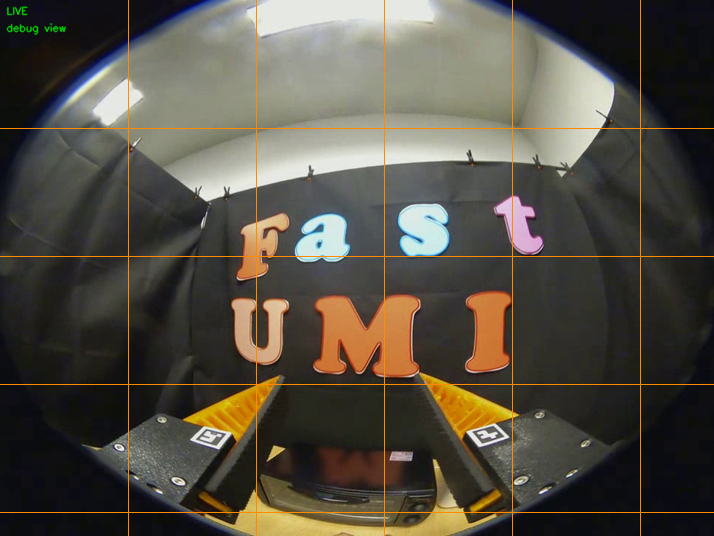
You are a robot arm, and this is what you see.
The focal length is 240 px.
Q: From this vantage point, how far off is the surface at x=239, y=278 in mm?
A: Close to 933 millimeters.
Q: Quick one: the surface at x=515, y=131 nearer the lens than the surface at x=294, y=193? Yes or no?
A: No
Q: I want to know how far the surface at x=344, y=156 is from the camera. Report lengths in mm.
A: Its depth is about 1830 millimeters.
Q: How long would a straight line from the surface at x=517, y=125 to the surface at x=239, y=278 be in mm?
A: 3118 millimeters
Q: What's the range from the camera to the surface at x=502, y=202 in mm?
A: It's 796 millimeters away.
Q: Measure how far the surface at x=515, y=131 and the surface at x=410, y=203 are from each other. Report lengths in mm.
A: 2249 millimeters
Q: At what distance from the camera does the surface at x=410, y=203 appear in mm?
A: 879 millimeters, roughly.
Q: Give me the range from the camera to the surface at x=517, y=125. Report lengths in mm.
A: About 1802 millimeters from the camera.
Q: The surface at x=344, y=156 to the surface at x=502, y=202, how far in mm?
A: I'd say 1444 millimeters.
